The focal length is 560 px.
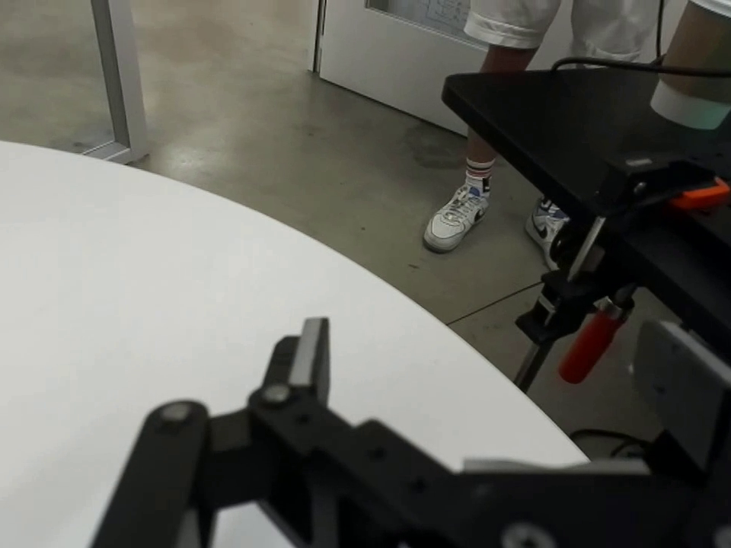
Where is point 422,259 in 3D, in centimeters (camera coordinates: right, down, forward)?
(16.4, -4.3, 160.8)

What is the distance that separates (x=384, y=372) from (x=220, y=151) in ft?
5.672

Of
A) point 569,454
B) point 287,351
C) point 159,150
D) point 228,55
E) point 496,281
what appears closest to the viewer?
point 287,351

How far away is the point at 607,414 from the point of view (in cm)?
130.3

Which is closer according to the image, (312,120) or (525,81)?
(525,81)

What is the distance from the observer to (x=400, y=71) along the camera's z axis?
220.0 cm

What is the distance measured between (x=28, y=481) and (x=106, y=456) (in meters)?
0.029

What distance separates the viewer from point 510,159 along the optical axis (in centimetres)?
39.8

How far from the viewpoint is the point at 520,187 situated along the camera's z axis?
2.009 metres

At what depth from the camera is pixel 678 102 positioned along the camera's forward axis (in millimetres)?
448

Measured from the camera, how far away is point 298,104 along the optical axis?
2.213m

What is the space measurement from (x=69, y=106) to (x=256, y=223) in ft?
5.657

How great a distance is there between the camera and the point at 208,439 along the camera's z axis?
4.00 inches

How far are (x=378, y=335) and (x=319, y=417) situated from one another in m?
0.205

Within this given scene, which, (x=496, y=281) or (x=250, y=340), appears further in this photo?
(x=496, y=281)

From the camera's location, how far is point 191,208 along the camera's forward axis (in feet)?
1.226

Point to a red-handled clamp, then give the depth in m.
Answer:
[569, 293], 0.337 m

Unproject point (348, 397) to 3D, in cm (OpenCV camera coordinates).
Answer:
(-0.8, 6.2, 27.9)
